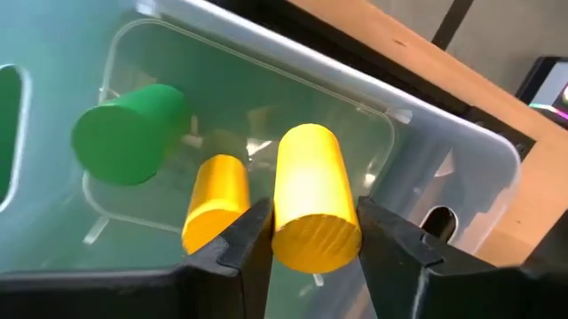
Would you mind estimating how wide the yellow block at (309,197) is? Tell me briefly.
Answer:
The real-world width of the yellow block at (309,197) is close to 0.027 m.
